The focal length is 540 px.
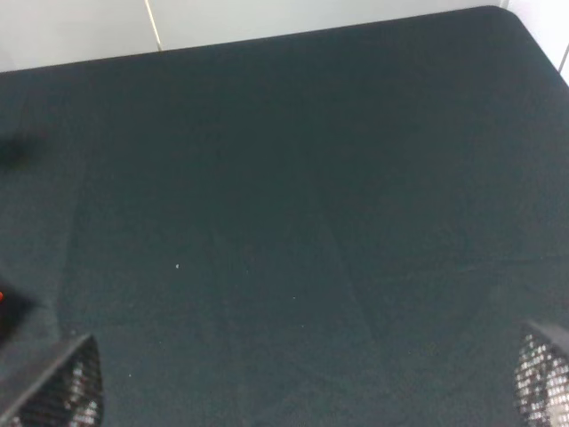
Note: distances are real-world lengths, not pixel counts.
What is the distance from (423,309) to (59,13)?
0.520 m

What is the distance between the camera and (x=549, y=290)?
0.420m

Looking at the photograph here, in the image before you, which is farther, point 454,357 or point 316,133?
point 316,133

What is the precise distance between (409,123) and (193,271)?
0.877 ft

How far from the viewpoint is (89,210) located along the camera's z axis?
0.507 meters

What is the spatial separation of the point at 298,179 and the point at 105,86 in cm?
27.5

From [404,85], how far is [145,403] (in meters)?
0.414

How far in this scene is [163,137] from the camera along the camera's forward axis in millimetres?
568

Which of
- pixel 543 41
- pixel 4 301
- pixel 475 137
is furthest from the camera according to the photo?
pixel 543 41

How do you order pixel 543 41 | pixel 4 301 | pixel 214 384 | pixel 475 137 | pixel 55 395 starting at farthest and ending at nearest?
pixel 543 41, pixel 475 137, pixel 4 301, pixel 214 384, pixel 55 395

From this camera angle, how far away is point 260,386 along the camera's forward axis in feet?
1.269

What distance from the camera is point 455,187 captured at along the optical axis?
49.4 centimetres

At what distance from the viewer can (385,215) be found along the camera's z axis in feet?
1.572

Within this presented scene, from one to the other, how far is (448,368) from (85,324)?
10.89 inches

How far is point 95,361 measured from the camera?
10.7 centimetres

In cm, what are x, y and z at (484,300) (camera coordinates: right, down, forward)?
(15.2, 6.6, 41.9)

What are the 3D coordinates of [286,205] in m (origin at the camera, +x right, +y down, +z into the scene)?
(0.000, -0.008, 0.495)

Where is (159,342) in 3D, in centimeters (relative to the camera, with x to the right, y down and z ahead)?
(-9.7, 9.7, 41.5)

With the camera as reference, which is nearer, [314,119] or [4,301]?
[4,301]

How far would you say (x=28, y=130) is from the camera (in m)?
0.589

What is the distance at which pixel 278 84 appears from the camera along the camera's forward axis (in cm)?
61.3

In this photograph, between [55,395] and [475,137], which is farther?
[475,137]

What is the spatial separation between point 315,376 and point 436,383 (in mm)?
84
